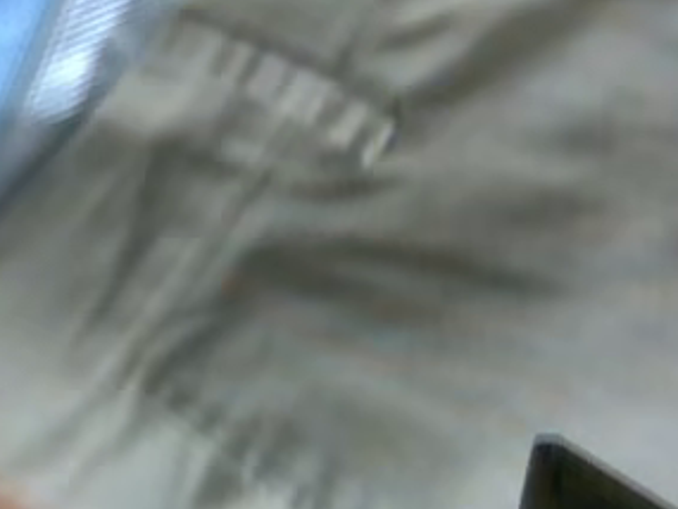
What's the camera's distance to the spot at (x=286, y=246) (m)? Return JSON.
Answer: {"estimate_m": 0.183}
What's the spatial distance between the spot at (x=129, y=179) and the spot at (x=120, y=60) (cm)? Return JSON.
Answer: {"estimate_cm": 2.7}
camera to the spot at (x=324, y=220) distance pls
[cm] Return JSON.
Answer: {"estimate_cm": 18.3}
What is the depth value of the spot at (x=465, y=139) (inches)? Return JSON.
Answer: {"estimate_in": 7.2}
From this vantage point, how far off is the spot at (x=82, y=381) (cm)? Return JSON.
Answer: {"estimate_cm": 18.3}
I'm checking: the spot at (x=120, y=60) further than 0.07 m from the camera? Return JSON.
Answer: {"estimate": true}
